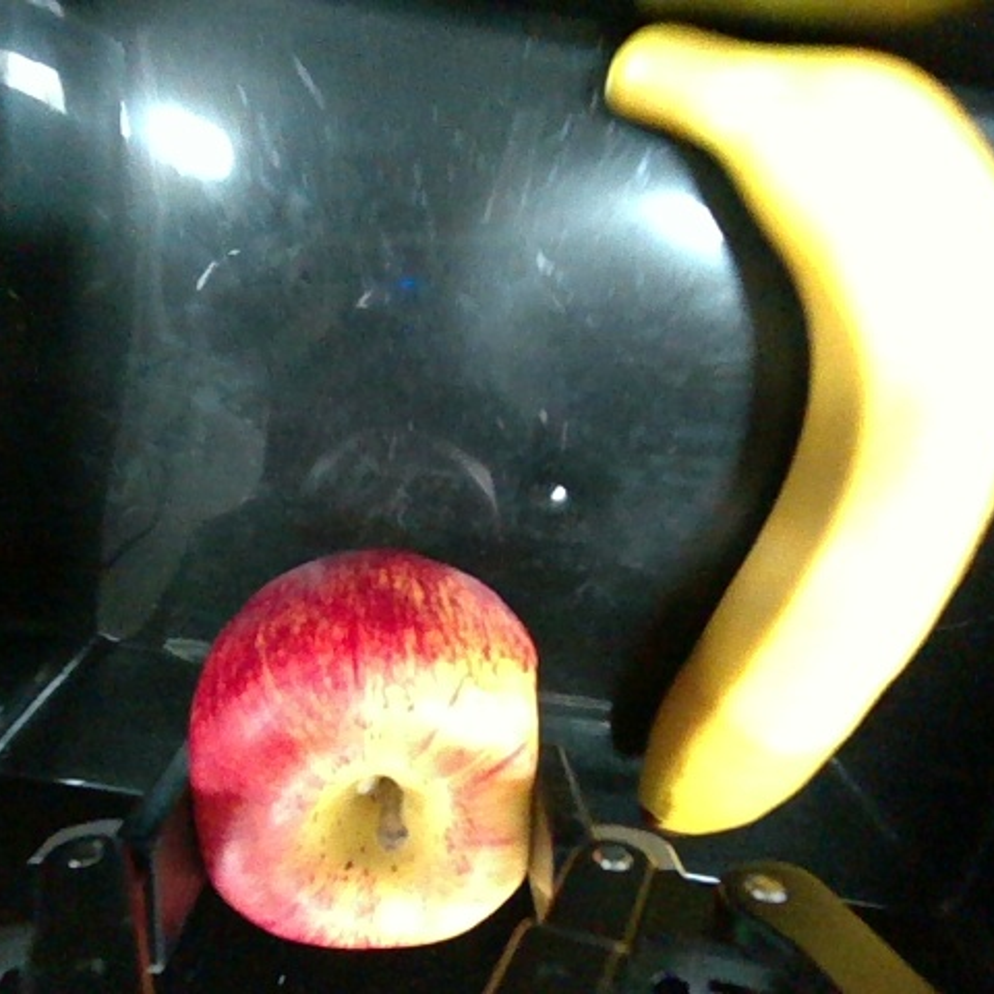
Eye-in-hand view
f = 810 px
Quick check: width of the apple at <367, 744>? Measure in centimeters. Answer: Close to 6.1 centimeters.
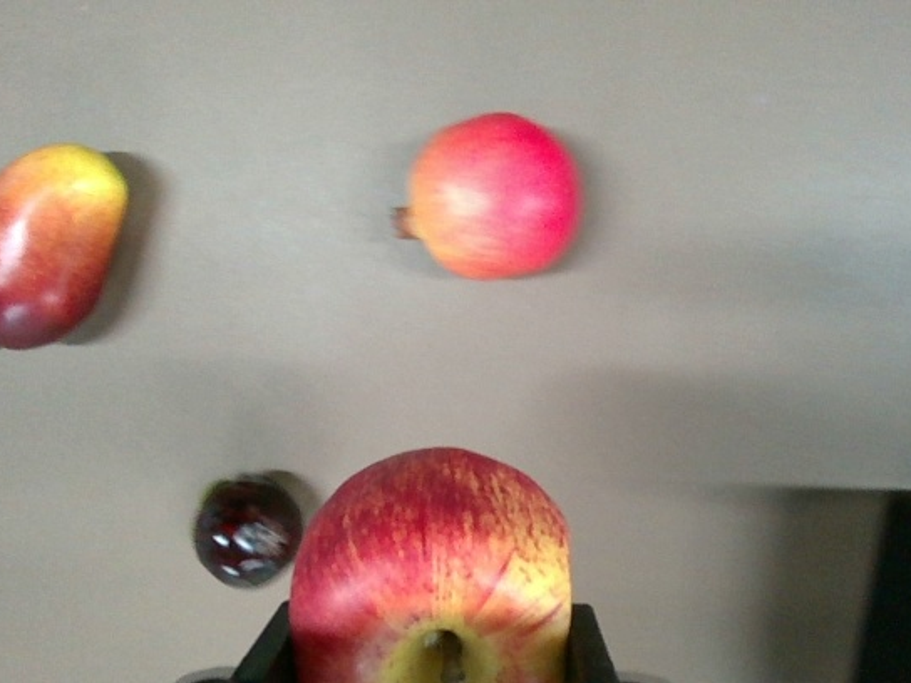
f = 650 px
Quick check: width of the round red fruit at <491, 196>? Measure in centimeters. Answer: Close to 8.0 centimeters.
